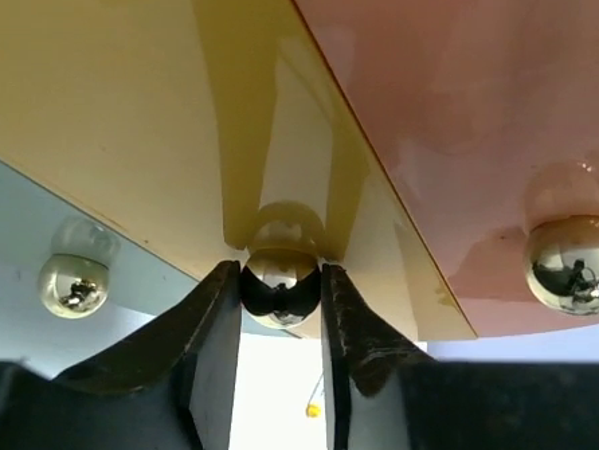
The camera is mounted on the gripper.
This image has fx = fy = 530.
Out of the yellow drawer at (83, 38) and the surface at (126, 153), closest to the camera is the yellow drawer at (83, 38).
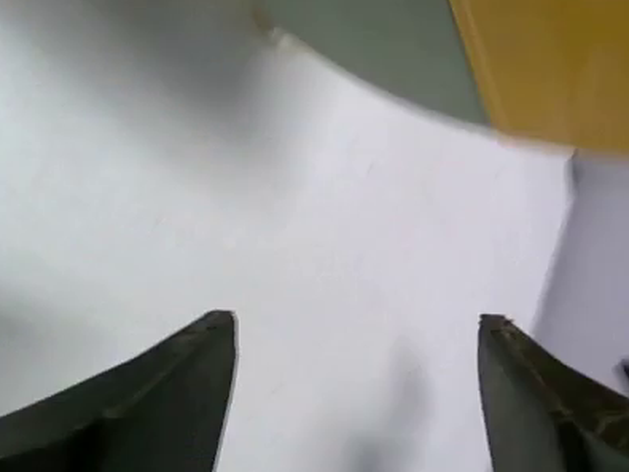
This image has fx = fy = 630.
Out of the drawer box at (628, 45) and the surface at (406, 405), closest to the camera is the drawer box at (628, 45).
